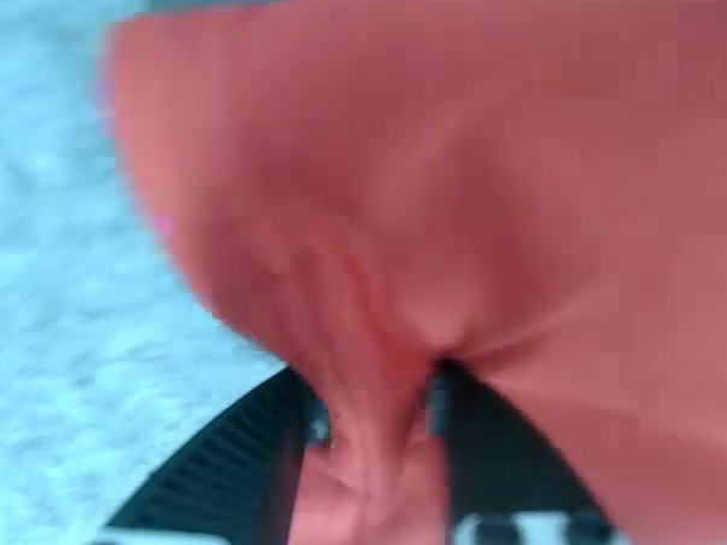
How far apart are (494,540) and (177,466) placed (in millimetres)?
52

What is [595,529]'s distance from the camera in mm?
77

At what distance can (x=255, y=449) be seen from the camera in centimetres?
9.9

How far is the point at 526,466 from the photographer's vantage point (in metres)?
0.091

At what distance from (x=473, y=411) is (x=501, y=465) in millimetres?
18

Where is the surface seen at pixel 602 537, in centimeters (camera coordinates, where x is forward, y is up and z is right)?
(7.6, -3.7, 3.3)

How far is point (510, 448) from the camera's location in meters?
0.096

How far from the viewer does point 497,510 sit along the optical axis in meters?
0.081

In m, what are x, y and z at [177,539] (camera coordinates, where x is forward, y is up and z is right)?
(0.077, -0.038, -0.026)

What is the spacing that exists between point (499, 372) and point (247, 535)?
7.3cm

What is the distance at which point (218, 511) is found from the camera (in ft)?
0.278

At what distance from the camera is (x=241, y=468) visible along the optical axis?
94 mm

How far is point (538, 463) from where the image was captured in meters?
0.092

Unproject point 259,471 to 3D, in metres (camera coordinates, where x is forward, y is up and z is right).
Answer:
(0.094, -0.034, -0.018)

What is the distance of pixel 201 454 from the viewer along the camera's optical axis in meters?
0.095

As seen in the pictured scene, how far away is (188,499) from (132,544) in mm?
11
